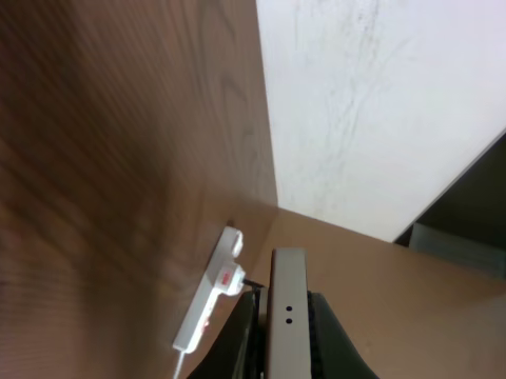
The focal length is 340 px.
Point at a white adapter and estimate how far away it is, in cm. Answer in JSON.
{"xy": [224, 275], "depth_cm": 55.8}
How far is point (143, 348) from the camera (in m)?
0.432
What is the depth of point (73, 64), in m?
0.200
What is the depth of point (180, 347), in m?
0.528
